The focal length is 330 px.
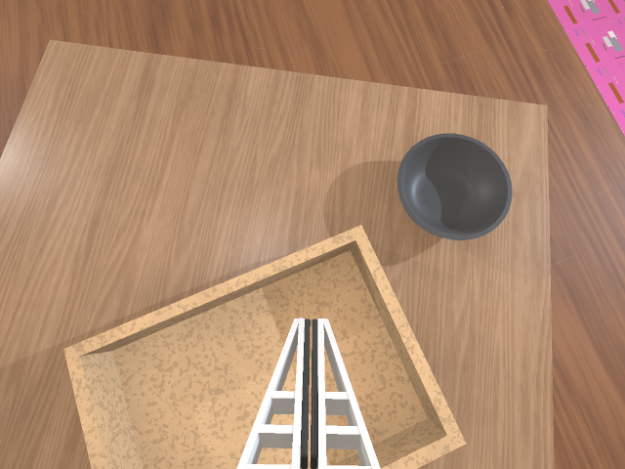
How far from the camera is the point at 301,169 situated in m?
0.26

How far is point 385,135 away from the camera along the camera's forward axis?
0.869ft

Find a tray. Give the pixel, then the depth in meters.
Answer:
[231, 359], 0.221 meters

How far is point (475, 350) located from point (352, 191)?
0.14 metres

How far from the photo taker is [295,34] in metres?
0.29

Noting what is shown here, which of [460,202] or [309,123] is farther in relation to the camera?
[309,123]

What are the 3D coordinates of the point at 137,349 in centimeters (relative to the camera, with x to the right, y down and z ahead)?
(-11.7, 7.7, 22.3)

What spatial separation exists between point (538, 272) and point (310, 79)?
0.753ft

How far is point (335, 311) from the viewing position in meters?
0.23

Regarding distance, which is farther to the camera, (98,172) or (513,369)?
(98,172)

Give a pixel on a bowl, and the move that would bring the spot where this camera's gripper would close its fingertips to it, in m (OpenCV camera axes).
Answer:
[454,187], offset (0.107, -0.068, 0.135)

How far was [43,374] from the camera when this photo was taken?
8.73 inches

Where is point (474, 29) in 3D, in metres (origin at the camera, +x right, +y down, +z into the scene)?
(0.141, -0.178, 0.290)

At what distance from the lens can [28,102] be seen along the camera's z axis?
0.27 meters

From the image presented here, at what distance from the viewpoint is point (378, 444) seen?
207 mm

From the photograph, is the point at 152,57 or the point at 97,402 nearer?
the point at 97,402

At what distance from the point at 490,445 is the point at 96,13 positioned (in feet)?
1.50

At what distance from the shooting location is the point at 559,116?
0.884ft

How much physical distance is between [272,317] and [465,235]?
0.14 meters
